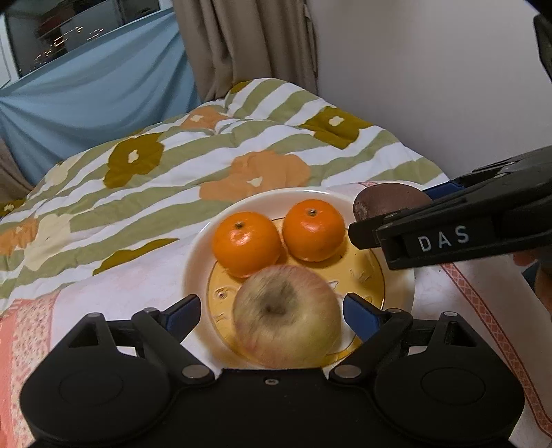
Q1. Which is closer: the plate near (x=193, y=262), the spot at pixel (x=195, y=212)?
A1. The plate near (x=193, y=262).

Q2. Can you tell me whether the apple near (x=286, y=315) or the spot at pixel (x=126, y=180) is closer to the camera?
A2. The apple near (x=286, y=315).

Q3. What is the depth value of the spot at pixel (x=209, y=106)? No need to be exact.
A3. 101 centimeters.

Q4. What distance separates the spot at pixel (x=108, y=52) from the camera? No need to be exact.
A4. 81 centimeters.

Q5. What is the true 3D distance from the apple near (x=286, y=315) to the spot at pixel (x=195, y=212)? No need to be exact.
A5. 48 centimeters.

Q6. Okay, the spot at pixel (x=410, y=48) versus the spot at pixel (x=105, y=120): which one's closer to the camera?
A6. The spot at pixel (x=410, y=48).

